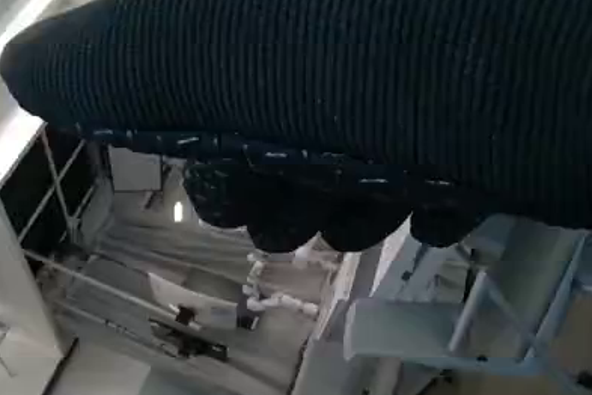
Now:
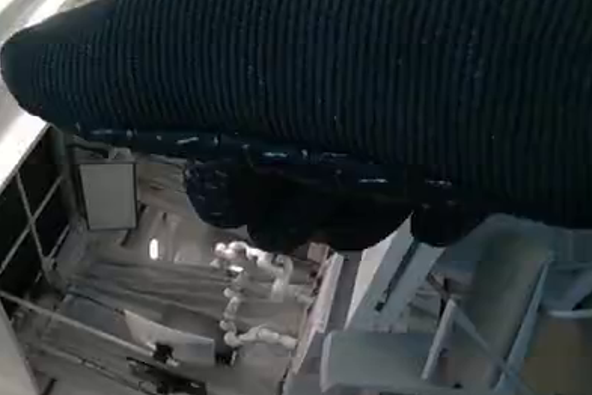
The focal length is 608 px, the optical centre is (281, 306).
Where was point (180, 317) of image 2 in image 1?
[203, 280]
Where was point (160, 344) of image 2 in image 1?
[183, 307]
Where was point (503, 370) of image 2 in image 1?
[532, 344]
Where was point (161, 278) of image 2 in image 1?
[185, 241]
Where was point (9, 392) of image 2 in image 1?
[34, 350]
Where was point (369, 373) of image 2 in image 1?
[394, 343]
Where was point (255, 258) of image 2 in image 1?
hidden
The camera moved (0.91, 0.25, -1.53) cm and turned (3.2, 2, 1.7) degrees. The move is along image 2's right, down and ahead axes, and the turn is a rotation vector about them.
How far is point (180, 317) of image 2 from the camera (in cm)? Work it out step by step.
Match in image 1: (203, 280)
Lens distortion: small
Without the rotation = (203, 280) rotated by (-3.2, -2, -1.7) degrees = (181, 317)
Shift in x = 181 − 180 = 1 px, too small to triangulate
Depth ≈ 458.3 cm
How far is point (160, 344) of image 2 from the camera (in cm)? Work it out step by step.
Match in image 1: (183, 307)
Lens distortion: small
Without the rotation = (183, 307) rotated by (-3.2, -2, -1.7) degrees = (161, 344)
Shift in x = 161 − 160 = 1 px, too small to triangulate
Depth ≈ 358.8 cm
